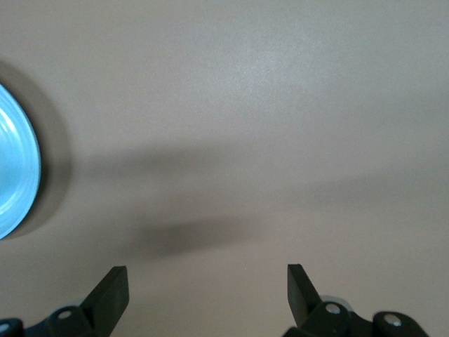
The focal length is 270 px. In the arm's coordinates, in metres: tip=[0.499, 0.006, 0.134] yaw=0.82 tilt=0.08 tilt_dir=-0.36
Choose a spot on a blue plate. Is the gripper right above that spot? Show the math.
Blue plate: pixel (15, 165)
Where the gripper would land: (211, 200)
Gap right in the image ≈ -0.197 m
Gap up in the image ≈ 0.044 m
Image right, in the arm's axes = (cos(yaw), sin(yaw)) = (cos(0.82), sin(0.82)) = (0.682, 0.731)
Image up, in the arm's axes = (-sin(yaw), cos(yaw)) = (-0.731, 0.682)
Move = gap right * image right + gap up * image up = -0.197 * (0.682, 0.731) + 0.044 * (-0.731, 0.682) = (-0.167, -0.114) m
New position = tip + move = (0.499, 0.006) + (-0.167, -0.114) = (0.332, -0.108) m
Distance to move = sqrt((-0.167)^2 + (-0.114)^2) = 0.202 m
Lined up (within 0.02 m)? 0.202 >= 0.02, so no
